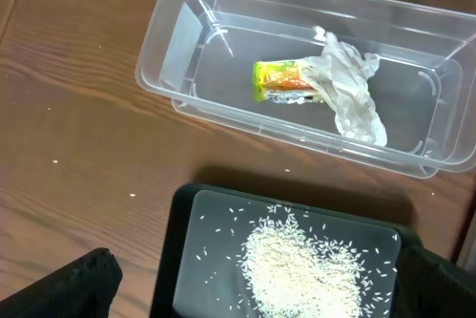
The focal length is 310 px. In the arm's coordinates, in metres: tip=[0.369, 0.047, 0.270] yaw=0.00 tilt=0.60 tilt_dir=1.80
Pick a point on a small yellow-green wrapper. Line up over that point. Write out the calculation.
Small yellow-green wrapper: pixel (279, 82)
Spot straight below the gripper: (289, 211)
Error right in the image ≈ -0.009 m
Error up in the image ≈ 0.148 m
Image right, in the arm's axes = (cos(yaw), sin(yaw)) = (cos(0.00), sin(0.00)) = (1.000, 0.000)
Image up, in the arm's axes = (-sin(yaw), cos(yaw)) = (0.000, 1.000)
Move = error right × image right + error up × image up = -0.009 × (1.000, 0.000) + 0.148 × (0.000, 1.000) = (-0.009, 0.148) m
New position = tip + move = (0.369, 0.047) + (-0.009, 0.148) = (0.360, 0.195) m
Length of the move = √((-0.009)² + 0.148²) = 0.148 m
Already lined up (within 0.02 m)? 0.148 ≥ 0.02, so no
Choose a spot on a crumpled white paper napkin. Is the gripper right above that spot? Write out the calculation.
Crumpled white paper napkin: pixel (352, 91)
Spot straight below the gripper: (289, 211)
Error right in the image ≈ 0.067 m
Error up in the image ≈ 0.125 m
Image right, in the arm's axes = (cos(yaw), sin(yaw)) = (cos(0.00), sin(0.00)) = (1.000, 0.000)
Image up, in the arm's axes = (-sin(yaw), cos(yaw)) = (0.000, 1.000)
Move = error right × image right + error up × image up = 0.067 × (1.000, 0.000) + 0.125 × (0.000, 1.000) = (0.067, 0.125) m
New position = tip + move = (0.369, 0.047) + (0.067, 0.125) = (0.436, 0.172) m
Length of the move = √(0.067² + 0.125²) = 0.142 m
Lined up (within 0.02 m)? 0.142 ≥ 0.02, so no
